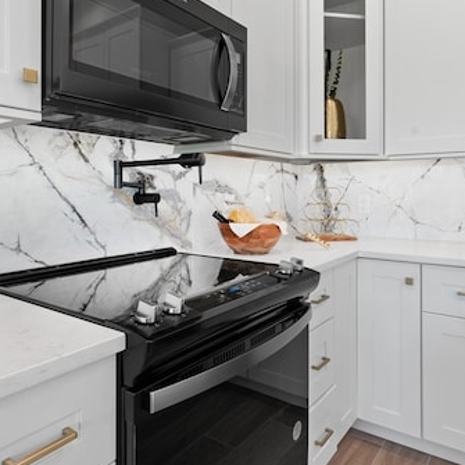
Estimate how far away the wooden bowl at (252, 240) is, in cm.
181.0
